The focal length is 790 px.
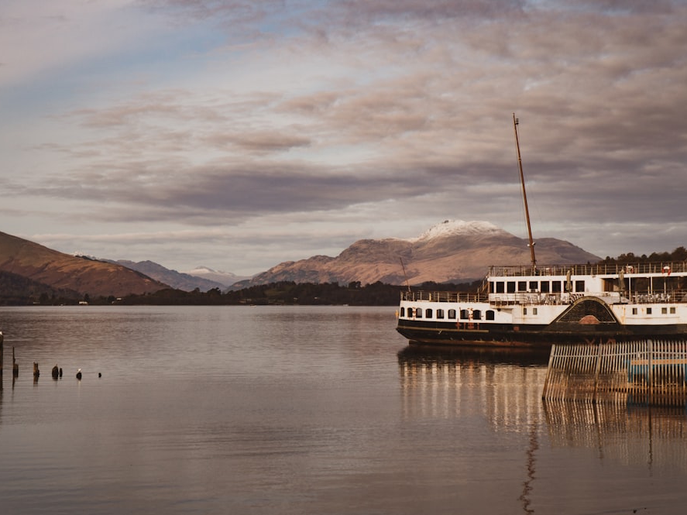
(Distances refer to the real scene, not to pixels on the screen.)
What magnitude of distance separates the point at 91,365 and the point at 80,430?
37.1 metres

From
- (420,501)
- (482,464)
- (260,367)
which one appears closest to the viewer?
(420,501)

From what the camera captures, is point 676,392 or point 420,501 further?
point 676,392

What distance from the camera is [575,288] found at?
7565 cm

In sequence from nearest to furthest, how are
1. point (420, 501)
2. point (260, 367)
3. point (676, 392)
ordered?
point (420, 501), point (676, 392), point (260, 367)

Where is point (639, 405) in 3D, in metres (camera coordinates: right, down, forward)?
(14.80, 7.40, 39.81)

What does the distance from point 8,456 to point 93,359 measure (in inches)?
1940

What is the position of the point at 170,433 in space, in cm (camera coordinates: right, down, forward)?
(-802, 813, 3653)

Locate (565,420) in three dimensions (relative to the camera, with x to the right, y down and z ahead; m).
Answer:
(10.39, 7.60, 37.16)

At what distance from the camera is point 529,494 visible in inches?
977

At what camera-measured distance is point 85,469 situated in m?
28.9

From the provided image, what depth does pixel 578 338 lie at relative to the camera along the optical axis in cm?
7283

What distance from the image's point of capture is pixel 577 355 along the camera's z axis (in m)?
40.3

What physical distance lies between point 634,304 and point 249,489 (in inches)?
2081

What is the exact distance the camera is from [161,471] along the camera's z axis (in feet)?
93.0

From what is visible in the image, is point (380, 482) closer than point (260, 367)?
Yes

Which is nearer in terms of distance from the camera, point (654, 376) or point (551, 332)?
point (654, 376)

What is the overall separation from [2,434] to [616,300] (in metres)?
54.4

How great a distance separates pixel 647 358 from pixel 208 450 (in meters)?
24.0

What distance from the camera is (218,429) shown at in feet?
123

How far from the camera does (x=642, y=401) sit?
132 feet

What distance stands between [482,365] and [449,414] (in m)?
27.3

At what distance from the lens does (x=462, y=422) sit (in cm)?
3860
